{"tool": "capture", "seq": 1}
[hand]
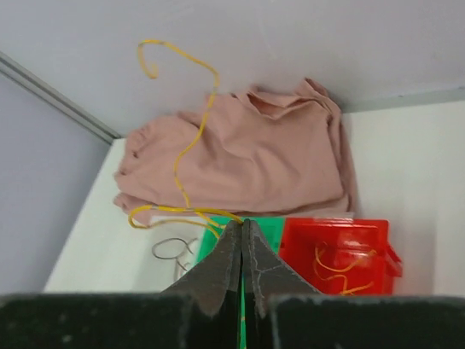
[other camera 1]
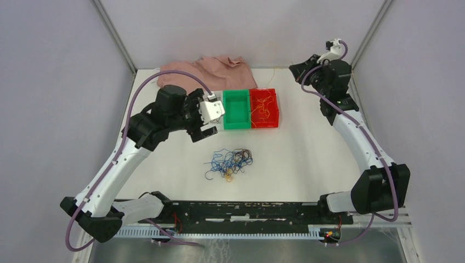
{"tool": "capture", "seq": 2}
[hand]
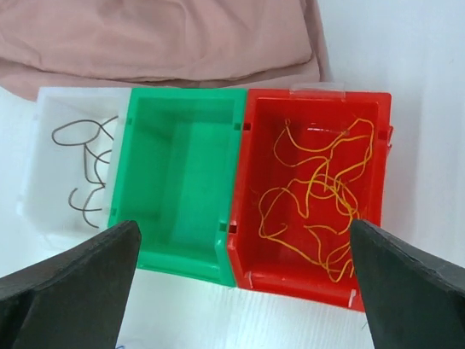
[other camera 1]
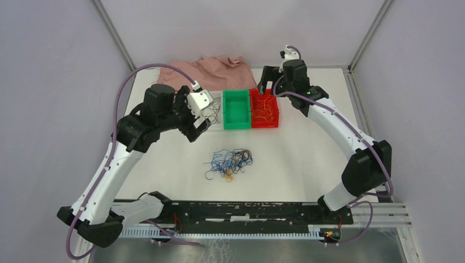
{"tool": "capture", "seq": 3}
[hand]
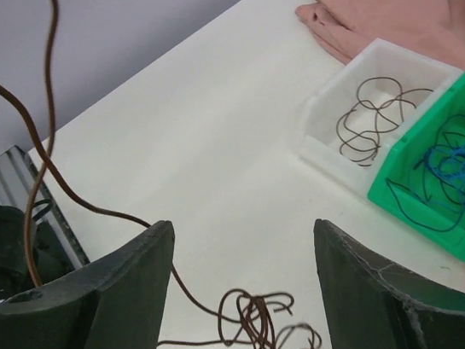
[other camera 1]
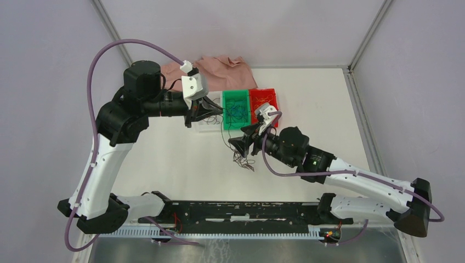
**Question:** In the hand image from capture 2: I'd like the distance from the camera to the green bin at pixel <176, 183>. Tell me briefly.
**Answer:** I'd estimate 421 mm.

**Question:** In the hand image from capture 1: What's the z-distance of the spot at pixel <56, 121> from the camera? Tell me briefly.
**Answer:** Maybe 880 mm.

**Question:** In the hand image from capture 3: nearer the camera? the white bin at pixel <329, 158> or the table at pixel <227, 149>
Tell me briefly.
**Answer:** Should be the white bin.

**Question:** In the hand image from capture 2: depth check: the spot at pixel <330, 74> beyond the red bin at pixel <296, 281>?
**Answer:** yes

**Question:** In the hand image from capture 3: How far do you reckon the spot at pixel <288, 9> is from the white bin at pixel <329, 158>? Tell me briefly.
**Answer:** Somewhere around 385 mm.

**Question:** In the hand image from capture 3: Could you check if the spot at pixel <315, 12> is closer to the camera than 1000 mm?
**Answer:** yes

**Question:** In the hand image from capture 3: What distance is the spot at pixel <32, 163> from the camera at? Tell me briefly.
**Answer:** Close to 650 mm.

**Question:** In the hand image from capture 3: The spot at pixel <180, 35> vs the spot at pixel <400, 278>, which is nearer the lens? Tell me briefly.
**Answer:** The spot at pixel <400, 278> is closer to the camera.

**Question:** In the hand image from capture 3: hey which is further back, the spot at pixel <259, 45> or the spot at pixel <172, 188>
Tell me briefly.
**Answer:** The farther one is the spot at pixel <259, 45>.

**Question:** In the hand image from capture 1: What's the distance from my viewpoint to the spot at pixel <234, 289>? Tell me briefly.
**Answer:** It's 81 mm away.

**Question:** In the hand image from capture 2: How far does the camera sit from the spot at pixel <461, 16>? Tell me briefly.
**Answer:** 350 mm from the camera.

